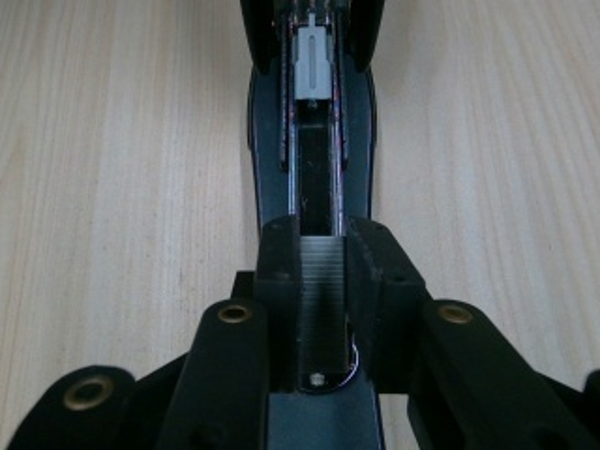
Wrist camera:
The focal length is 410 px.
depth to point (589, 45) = 18.9cm
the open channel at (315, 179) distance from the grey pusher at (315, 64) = 4.7cm
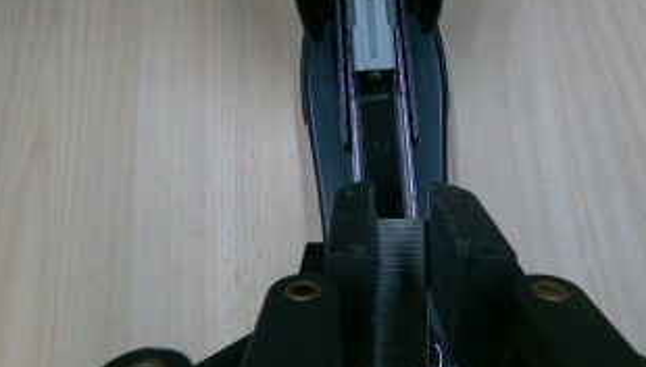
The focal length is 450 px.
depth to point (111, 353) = 16.1cm
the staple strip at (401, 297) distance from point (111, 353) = 11.5cm
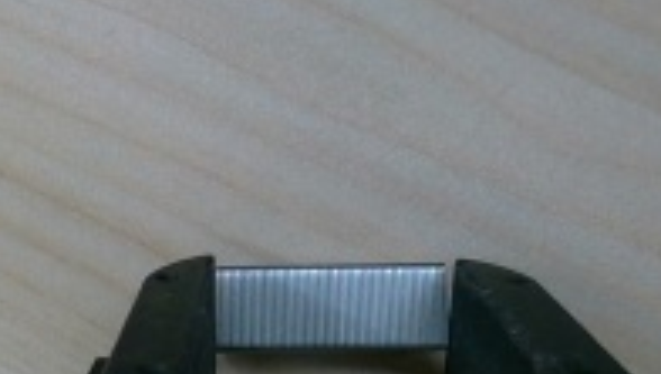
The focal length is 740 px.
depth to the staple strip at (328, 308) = 9.2cm
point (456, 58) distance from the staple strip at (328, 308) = 5.6cm
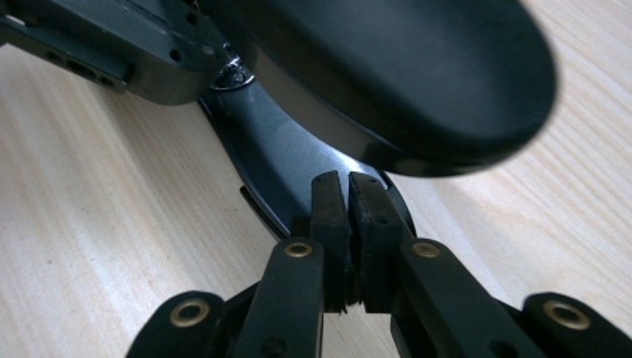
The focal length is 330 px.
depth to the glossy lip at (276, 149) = 13.2cm
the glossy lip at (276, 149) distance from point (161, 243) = 5.8cm
